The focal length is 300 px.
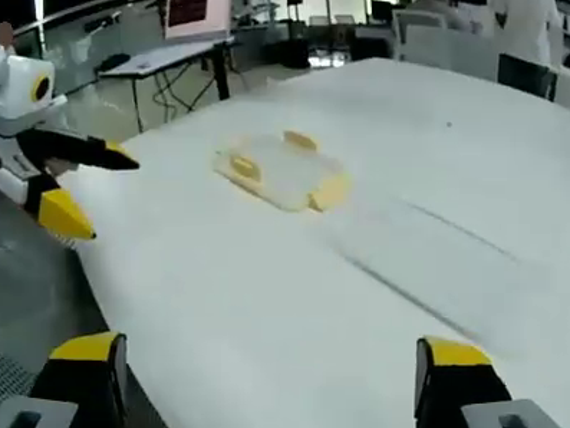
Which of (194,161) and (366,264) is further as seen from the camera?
(194,161)

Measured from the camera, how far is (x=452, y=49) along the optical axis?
3.600ft

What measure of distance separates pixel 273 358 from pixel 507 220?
11.32 inches

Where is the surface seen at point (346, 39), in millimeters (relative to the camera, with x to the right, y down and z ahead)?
(1145, -3070, 4691)

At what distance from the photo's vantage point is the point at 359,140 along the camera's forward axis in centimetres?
45.7

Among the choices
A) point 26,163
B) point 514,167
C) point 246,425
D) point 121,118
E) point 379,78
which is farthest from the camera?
point 121,118

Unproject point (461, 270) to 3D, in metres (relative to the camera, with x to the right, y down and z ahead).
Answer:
(0.159, 0.051, 0.237)

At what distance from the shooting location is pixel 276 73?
14.565ft

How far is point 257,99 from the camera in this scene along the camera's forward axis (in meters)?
0.689

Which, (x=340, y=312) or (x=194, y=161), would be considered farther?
(x=194, y=161)

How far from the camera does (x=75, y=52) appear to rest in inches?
168.40

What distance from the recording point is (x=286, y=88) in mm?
762

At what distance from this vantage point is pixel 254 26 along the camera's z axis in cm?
483.0

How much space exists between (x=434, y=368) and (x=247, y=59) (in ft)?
18.333

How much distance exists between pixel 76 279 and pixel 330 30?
5.664m

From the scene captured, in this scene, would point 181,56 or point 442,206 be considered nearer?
point 442,206

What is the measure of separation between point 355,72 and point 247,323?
2.892 feet

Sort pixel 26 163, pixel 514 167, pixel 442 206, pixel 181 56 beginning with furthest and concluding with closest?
1. pixel 181 56
2. pixel 514 167
3. pixel 442 206
4. pixel 26 163

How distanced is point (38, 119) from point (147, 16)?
631.7 cm

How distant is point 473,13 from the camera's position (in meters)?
2.126

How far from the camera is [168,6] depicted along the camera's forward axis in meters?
0.752

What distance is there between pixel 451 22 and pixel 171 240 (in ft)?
8.819

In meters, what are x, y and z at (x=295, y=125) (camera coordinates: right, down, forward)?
(0.019, -0.157, 0.526)
